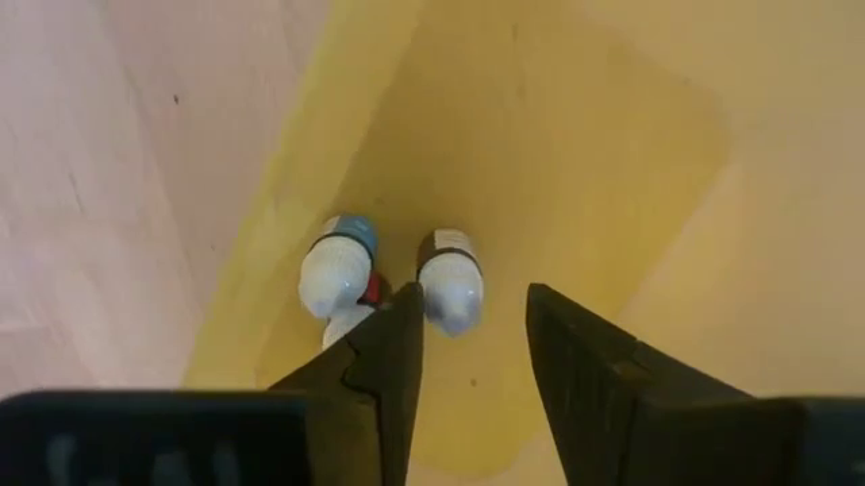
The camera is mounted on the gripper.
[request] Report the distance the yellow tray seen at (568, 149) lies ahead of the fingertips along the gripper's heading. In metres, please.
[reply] 0.04m.
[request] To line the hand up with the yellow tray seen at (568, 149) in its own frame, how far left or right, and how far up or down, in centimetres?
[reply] Right by 3cm; up by 4cm.
